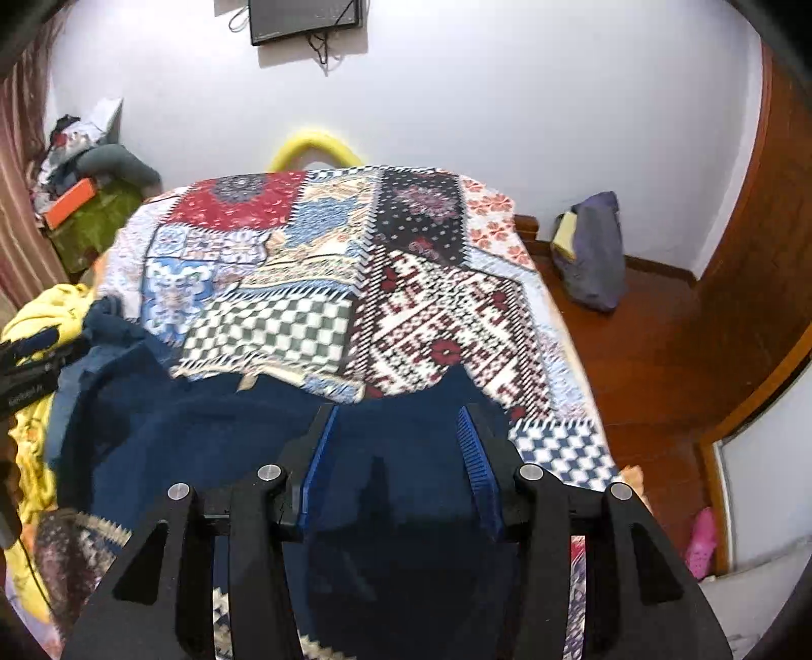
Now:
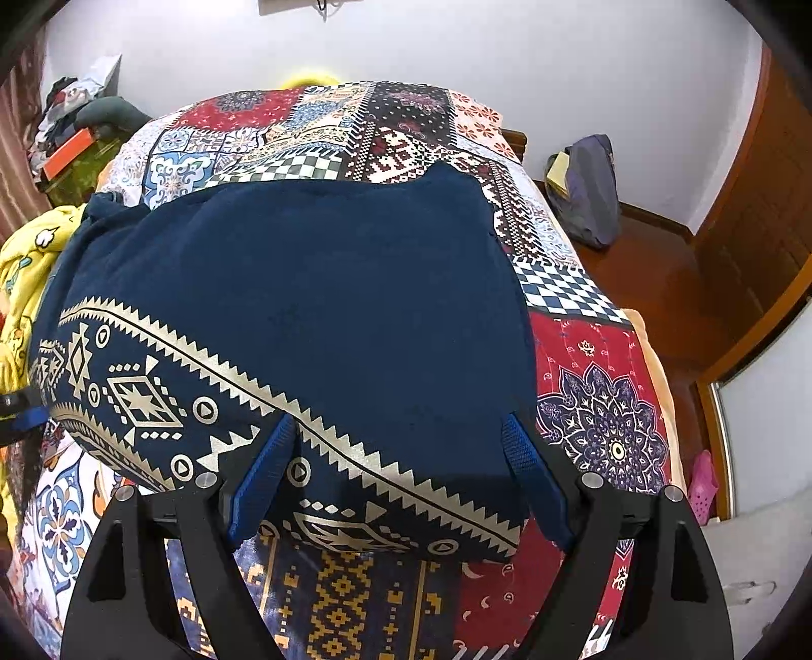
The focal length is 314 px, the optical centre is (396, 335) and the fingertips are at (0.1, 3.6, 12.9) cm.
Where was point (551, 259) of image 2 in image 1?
[562, 415]
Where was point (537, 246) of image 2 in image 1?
[549, 400]
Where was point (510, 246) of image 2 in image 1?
[521, 407]
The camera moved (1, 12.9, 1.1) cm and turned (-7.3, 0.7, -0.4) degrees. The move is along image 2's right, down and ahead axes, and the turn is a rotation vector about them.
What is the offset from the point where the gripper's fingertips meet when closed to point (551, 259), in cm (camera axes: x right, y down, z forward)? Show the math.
Same point in image 1: (562, 415)
Lens distortion: too large to triangulate
Depth ≈ 29.4 cm
Right of the camera ≈ 16.4 cm
Down from the camera ≈ -8.0 cm
From the fingertips = (right, down, depth) - fingertips = (16.4, -8.0, 29.4) - (0.1, 3.6, 12.9) = (16.3, -11.6, 16.5) cm
Between the fingers? no
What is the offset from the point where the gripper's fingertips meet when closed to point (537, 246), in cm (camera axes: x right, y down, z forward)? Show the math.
Same point in image 1: (549, 400)
Lens distortion: too large to triangulate
Depth ≈ 30.7 cm
Right of the camera ≈ 15.4 cm
Down from the camera ≈ -9.7 cm
From the fingertips = (right, down, depth) - fingertips = (15.4, -9.7, 30.7) - (0.1, 3.6, 12.9) = (15.3, -13.3, 17.8) cm
Between the fingers? no
